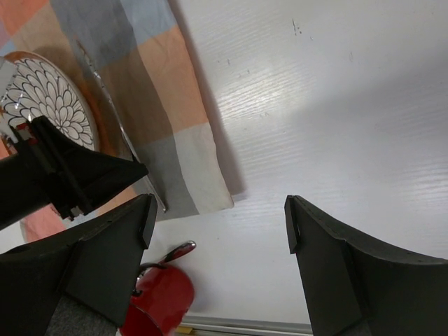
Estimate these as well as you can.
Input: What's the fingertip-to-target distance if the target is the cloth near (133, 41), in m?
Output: roughly 0.241 meters
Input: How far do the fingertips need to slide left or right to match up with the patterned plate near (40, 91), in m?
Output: 0.265 meters to the left
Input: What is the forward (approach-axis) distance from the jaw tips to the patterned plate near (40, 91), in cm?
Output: roughly 24.6 centimeters
